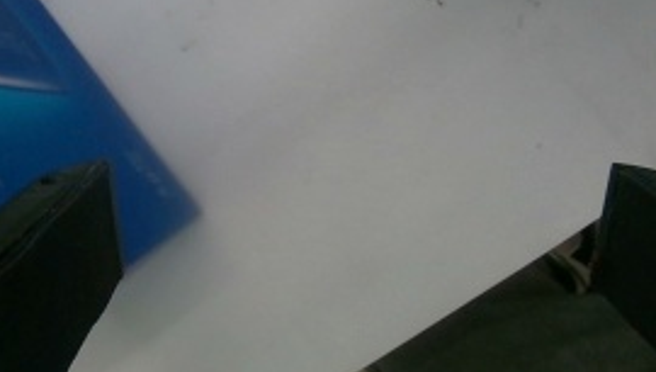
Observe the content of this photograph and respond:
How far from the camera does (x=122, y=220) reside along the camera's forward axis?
9.40 inches

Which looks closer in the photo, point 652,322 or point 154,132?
point 652,322

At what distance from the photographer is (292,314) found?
1.091ft

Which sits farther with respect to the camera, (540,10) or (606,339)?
(606,339)

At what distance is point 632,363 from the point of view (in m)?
0.413

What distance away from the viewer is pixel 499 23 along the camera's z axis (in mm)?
294

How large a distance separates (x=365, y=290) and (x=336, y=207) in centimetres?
5.4

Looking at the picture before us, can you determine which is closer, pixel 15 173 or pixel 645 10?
pixel 15 173

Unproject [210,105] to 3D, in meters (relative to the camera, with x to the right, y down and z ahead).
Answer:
(-0.071, -0.049, 0.312)

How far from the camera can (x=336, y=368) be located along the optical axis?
337mm

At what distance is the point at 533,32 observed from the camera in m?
0.294

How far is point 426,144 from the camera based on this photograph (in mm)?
308

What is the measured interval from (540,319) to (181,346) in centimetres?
27.1

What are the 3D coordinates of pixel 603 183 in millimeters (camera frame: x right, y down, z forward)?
(155, -2, 306)

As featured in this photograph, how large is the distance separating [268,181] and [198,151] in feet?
0.154

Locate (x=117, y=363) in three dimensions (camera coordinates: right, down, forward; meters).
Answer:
(-0.139, 0.116, 0.347)

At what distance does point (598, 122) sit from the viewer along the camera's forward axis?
300 mm

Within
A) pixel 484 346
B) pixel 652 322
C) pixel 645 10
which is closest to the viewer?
pixel 652 322

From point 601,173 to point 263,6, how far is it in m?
0.216

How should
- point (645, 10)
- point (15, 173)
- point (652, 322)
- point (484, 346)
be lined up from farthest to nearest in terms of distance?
point (484, 346) → point (645, 10) → point (15, 173) → point (652, 322)

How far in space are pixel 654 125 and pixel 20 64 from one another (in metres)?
0.336

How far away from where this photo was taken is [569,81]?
11.70 inches

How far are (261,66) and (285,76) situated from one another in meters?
0.016
